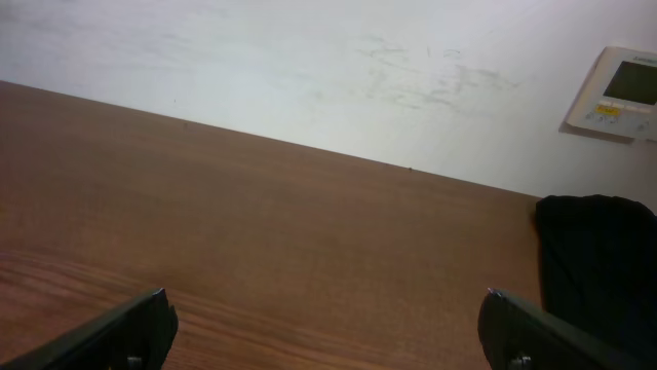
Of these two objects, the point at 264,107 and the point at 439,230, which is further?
the point at 264,107

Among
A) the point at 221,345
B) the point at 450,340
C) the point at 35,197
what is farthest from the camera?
the point at 35,197

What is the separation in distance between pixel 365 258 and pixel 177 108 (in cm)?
47.3

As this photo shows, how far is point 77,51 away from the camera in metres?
0.60

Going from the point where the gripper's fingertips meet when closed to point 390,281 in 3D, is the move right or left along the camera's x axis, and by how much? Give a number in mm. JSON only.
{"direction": "right", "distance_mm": 70}

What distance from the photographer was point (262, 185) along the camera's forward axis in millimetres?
480

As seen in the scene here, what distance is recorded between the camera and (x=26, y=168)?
1.378ft

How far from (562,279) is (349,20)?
46.5 cm

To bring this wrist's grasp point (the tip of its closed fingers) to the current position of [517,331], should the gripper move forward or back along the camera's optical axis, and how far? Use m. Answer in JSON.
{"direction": "back", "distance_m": 0.018}

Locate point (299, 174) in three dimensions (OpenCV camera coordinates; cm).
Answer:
(-4.2, -1.5, 53.1)

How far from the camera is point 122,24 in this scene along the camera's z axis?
22.47 inches

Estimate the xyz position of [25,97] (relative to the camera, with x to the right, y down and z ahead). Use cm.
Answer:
(-55.3, -15.9, 60.7)

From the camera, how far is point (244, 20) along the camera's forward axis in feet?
1.78

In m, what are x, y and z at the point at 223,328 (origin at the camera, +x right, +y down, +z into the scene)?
(-0.084, 0.119, 0.274)

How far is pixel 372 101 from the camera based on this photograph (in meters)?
0.58

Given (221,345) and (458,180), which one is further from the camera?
(458,180)

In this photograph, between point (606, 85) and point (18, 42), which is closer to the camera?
point (606, 85)

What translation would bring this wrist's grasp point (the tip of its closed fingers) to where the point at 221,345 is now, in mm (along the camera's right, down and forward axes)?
(-82, 92, 165)

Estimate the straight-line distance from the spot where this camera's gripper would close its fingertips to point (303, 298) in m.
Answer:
0.23

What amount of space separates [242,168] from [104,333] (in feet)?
1.51

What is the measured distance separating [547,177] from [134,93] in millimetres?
782

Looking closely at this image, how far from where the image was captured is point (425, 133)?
1.940 feet

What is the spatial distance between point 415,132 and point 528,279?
0.972 ft

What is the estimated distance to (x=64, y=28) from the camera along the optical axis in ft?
1.93

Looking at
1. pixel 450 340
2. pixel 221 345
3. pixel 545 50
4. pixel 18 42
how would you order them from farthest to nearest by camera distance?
pixel 18 42 → pixel 545 50 → pixel 450 340 → pixel 221 345

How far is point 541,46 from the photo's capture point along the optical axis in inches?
19.79

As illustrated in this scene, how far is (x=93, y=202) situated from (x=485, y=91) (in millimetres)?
582
